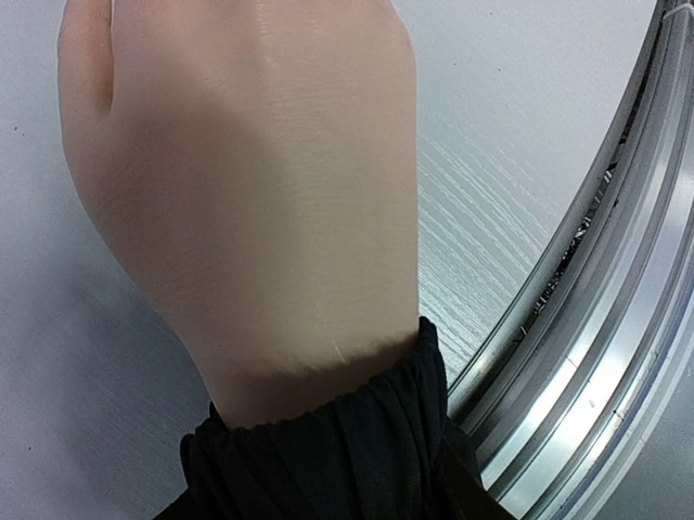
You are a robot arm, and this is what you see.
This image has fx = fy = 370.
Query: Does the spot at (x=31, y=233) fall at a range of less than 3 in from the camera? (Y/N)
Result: N
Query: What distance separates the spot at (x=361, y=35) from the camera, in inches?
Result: It's 3 in away.
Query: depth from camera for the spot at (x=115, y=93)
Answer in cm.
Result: Its depth is about 6 cm.
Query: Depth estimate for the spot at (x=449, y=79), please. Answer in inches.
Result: Somewhere near 5 in.
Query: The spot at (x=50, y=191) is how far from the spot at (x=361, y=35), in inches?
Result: My estimate is 4 in.
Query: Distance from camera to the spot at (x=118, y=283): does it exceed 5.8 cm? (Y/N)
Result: Y
